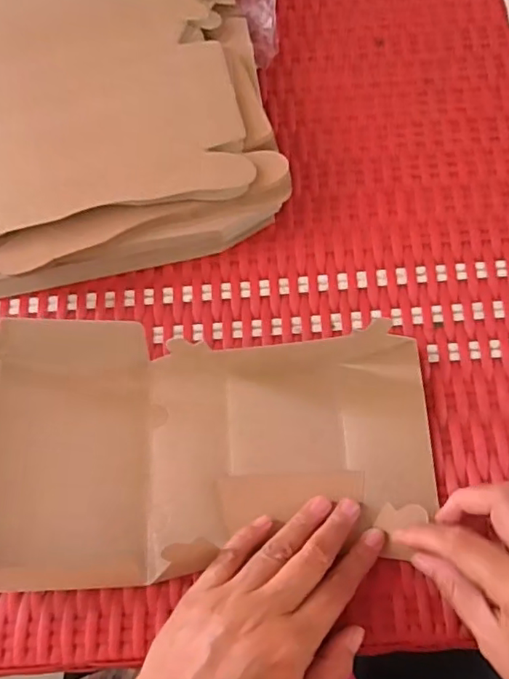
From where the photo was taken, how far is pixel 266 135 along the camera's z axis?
1.359ft

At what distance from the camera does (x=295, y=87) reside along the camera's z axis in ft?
1.522

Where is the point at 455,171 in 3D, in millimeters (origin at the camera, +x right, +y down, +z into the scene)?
(141, -112, 426)

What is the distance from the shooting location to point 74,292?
0.403 m

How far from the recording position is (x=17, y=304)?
0.402 m

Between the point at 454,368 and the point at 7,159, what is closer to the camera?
the point at 454,368

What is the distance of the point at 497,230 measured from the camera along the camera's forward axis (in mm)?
405

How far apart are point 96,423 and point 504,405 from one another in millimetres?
250

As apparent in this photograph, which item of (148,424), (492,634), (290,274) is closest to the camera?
(492,634)

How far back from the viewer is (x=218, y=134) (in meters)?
0.410

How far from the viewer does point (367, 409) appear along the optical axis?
35.1 cm

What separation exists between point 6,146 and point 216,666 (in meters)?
0.355

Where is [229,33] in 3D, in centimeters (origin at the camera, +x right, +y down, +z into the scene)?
(-1.8, -21.3, 46.1)

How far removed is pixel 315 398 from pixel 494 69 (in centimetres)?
29.0

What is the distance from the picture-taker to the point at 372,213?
418 millimetres

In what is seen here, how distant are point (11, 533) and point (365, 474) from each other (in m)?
0.205

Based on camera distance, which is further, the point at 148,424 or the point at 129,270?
the point at 129,270

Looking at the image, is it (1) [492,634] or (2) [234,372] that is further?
(2) [234,372]

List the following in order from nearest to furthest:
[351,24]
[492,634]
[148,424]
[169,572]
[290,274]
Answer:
1. [492,634]
2. [169,572]
3. [148,424]
4. [290,274]
5. [351,24]

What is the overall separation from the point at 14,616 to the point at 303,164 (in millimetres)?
352

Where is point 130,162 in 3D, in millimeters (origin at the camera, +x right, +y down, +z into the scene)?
(-82, -111, 407)

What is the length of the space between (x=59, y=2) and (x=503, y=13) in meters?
0.338

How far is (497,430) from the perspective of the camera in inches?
13.47
